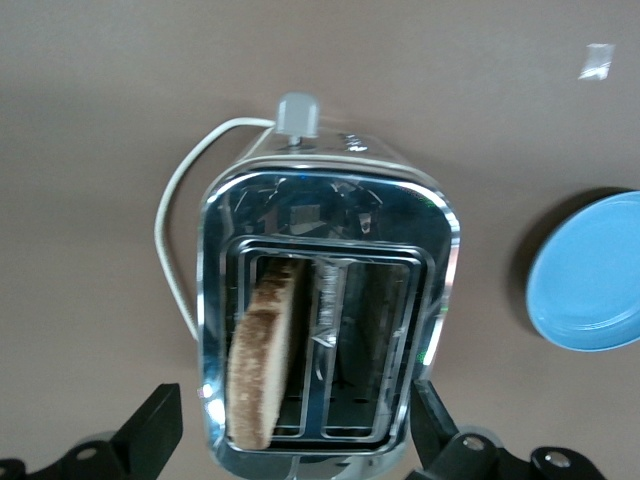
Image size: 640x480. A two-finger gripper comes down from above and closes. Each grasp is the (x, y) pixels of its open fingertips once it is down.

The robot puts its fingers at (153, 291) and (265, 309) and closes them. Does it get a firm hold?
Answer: No

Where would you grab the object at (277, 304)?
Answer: [[214, 365], [293, 372]]

